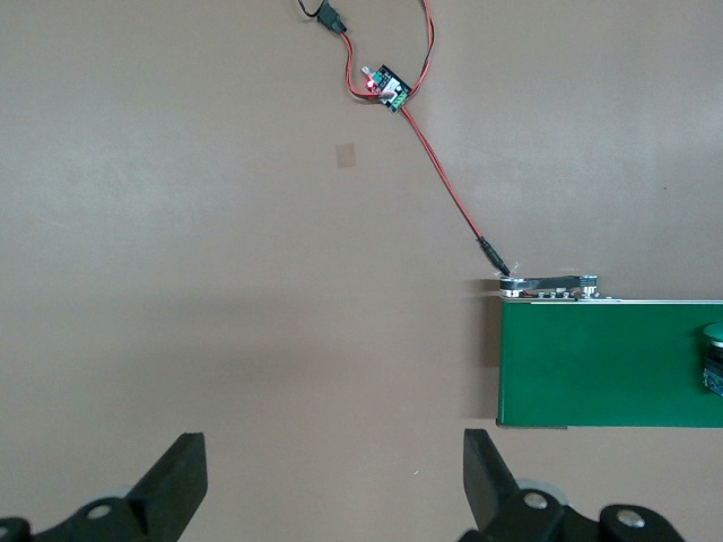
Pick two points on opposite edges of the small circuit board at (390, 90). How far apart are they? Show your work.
Actual size ≈ 5.9 cm
Edges: (370, 70), (404, 103)
Size in pixels = √((404 - 370)² + (103 - 70)²) = 47 px
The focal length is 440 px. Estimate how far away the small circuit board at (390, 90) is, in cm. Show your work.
Distance = focal length × actual size / size in pixels = 440 × 5.9 / 47 = 55.2 cm
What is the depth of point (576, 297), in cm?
51.3
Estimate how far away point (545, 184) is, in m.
0.551
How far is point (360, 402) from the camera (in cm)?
59.4
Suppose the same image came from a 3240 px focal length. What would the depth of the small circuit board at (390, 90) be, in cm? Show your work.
Distance = focal length × actual size / size in pixels = 3240 × 5.9 / 47 = 406.7 cm
